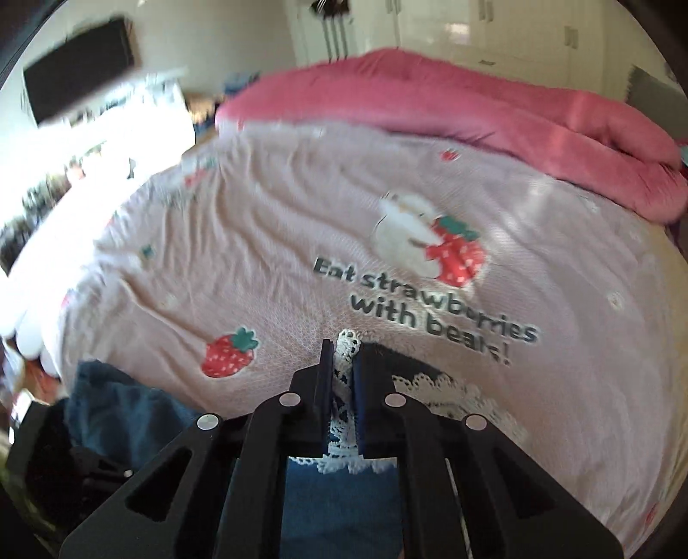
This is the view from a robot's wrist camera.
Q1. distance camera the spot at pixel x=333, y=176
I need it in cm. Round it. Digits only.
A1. 41

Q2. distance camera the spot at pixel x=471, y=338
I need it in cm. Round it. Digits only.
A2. 23

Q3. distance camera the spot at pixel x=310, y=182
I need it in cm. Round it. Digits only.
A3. 41

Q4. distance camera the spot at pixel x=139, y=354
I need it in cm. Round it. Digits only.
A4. 26

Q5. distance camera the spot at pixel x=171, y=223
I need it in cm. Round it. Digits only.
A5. 42

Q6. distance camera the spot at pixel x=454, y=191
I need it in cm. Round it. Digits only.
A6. 35

